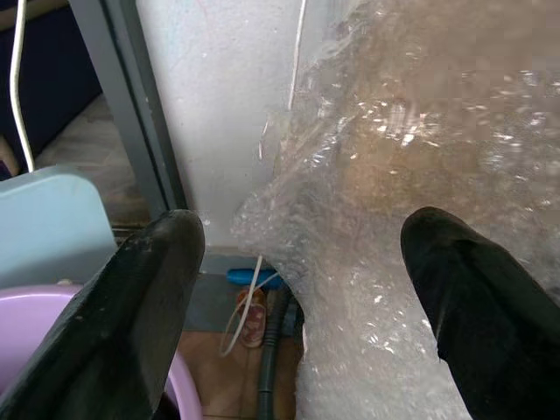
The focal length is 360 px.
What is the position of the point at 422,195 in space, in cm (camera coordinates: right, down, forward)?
(4.7, -0.5, 12.0)

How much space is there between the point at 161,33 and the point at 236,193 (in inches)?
14.97

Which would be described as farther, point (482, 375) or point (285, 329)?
point (285, 329)

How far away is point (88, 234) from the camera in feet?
1.338

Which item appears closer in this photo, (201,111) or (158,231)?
(158,231)

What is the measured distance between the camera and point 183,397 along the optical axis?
0.251 m

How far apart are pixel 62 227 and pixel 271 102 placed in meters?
0.448

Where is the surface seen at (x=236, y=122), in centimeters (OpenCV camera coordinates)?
(-9.7, -18.2, 73.8)

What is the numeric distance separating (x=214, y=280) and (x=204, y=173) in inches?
13.38

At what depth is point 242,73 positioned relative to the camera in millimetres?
663

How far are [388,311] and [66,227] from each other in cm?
37.6

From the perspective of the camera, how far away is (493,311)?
0.207ft

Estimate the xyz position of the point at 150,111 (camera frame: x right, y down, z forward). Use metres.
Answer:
(-0.258, -0.191, 0.683)

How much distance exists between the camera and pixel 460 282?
0.238 feet

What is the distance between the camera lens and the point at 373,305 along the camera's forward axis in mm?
140

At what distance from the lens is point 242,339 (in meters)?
0.900

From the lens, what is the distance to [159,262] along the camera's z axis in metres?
0.070

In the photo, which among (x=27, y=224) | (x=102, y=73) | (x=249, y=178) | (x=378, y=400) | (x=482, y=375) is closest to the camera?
(x=482, y=375)

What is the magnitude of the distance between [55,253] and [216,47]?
437 millimetres

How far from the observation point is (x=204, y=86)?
68.6 cm

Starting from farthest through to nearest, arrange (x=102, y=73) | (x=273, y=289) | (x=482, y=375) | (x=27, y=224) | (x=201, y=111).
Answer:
(x=273, y=289) → (x=201, y=111) → (x=102, y=73) → (x=27, y=224) → (x=482, y=375)

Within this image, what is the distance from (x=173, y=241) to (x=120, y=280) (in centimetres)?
1.7
